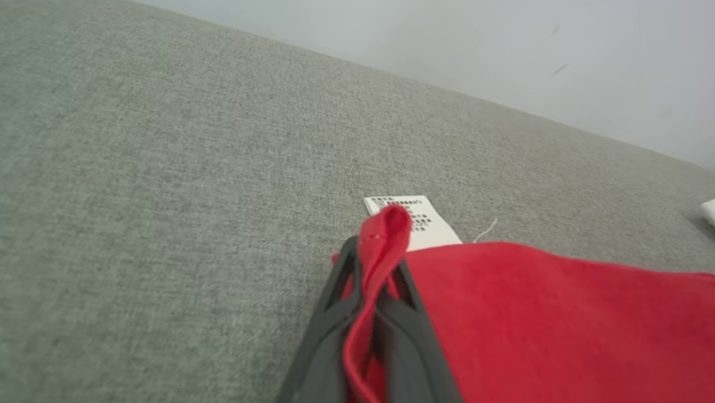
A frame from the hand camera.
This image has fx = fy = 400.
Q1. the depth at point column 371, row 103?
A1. It's roughly 20.5 cm from the lens.

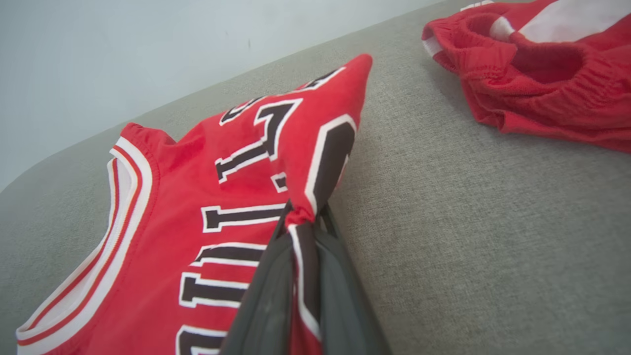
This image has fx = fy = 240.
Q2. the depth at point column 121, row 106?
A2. It's roughly 55.4 cm from the lens.

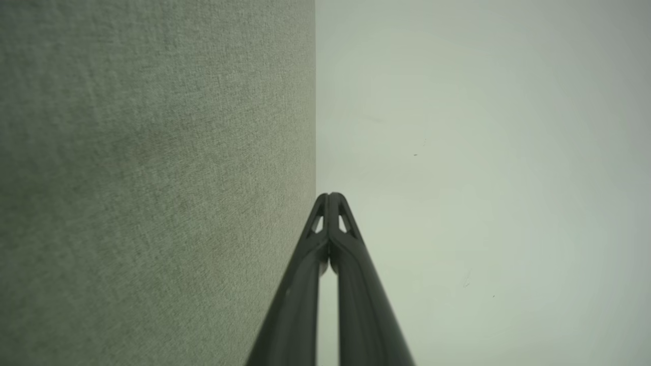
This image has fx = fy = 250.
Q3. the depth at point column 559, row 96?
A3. It's roughly 39.0 cm from the lens.

